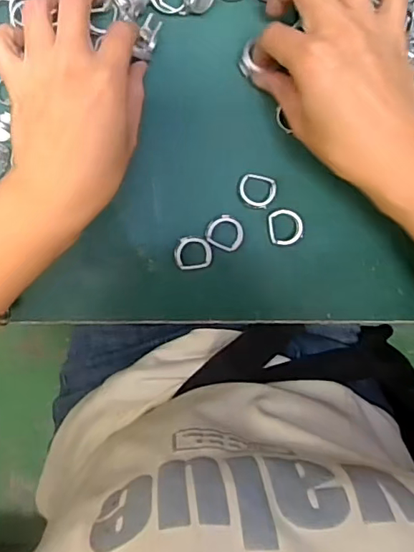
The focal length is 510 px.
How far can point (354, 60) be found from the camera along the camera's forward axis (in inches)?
9.97

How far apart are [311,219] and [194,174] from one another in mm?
83

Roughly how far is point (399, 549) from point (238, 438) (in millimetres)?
104

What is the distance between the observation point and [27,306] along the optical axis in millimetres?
333

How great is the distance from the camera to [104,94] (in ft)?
0.824

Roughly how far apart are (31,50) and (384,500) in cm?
28.4

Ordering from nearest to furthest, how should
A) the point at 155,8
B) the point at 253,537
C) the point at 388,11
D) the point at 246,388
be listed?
the point at 253,537 < the point at 388,11 < the point at 155,8 < the point at 246,388

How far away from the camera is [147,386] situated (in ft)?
1.377

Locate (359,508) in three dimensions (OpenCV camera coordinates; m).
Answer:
(0.069, 0.105, 0.254)

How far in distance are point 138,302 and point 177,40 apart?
0.177 metres

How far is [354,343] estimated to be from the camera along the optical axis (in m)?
0.502

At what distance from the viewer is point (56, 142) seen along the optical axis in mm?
254

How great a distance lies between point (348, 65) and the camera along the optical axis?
0.830 ft

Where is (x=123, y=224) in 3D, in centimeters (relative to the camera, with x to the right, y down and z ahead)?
(-5.7, -3.6, 33.8)

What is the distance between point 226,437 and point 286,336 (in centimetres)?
15.9

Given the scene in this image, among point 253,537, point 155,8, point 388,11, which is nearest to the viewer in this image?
point 253,537

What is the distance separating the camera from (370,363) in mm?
502

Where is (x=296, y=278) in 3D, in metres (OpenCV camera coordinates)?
(0.058, -0.001, 0.351)

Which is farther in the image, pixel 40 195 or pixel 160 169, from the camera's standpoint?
pixel 160 169

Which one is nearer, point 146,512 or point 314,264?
point 146,512

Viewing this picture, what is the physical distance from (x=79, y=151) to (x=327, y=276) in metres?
0.186

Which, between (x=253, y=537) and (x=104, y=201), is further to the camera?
(x=104, y=201)

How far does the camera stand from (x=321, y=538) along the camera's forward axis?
243mm
